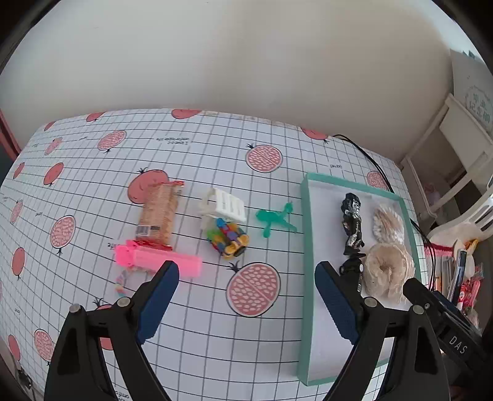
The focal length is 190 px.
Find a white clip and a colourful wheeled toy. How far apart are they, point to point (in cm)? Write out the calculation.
White clip: pixel (228, 205), depth: about 21.4 cm
Colourful wheeled toy: pixel (230, 237), depth: about 20.3 cm
Offset across the image: about 3.5 cm
Depth offset = 21.4 - 20.3 = 1.1 cm
Total distance = sqrt(offset across the image^2 + depth offset^2) = sqrt(3.5^2 + 1.1^2) = 3.7 cm
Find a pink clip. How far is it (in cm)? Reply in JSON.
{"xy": [157, 260], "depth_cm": 19.0}
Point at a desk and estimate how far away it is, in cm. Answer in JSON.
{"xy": [191, 333], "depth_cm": 17.8}
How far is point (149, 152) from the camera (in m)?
0.297
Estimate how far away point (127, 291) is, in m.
0.188
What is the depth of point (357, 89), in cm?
32.4
